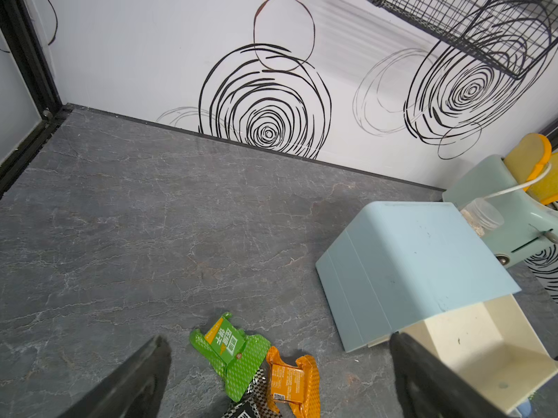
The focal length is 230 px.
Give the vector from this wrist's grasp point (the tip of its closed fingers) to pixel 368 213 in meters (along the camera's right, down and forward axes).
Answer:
(0.109, -0.046, 0.192)

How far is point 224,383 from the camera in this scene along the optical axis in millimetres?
269

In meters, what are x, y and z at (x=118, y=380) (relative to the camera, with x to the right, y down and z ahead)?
(-0.047, 0.047, 0.068)

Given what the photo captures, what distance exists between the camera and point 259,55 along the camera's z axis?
0.47 meters

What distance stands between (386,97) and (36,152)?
0.69m

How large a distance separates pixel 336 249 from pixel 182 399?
25.1 centimetres

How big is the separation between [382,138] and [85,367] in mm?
710

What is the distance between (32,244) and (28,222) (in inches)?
1.33

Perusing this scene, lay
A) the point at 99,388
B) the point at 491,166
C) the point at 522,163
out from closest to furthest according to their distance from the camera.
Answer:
the point at 99,388 < the point at 522,163 < the point at 491,166

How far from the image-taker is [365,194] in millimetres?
586

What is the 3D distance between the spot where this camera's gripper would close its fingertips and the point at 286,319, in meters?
0.26

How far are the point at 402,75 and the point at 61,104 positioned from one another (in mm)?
719

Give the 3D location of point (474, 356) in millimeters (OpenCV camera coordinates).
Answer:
(234, 165, 276)

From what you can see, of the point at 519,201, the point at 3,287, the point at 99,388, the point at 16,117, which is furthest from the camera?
the point at 519,201

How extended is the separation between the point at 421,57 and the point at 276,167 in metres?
0.38

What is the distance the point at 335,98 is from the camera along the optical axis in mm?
546

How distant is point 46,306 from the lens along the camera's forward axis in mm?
259

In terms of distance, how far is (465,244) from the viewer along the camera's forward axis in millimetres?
298

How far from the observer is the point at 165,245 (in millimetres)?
345

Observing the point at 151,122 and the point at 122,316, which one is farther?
the point at 151,122

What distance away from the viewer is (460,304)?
0.23 meters

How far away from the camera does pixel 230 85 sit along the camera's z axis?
0.50 m

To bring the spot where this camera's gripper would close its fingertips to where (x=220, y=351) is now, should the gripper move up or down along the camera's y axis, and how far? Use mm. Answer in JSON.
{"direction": "down", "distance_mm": 106}

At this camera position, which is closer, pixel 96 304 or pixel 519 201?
pixel 96 304

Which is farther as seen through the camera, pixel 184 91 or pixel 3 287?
pixel 184 91

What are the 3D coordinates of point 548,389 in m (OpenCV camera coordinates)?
(0.481, 0.301, 0.412)

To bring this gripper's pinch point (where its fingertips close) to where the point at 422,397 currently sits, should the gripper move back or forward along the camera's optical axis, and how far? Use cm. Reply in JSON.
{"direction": "back", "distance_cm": 2.1}
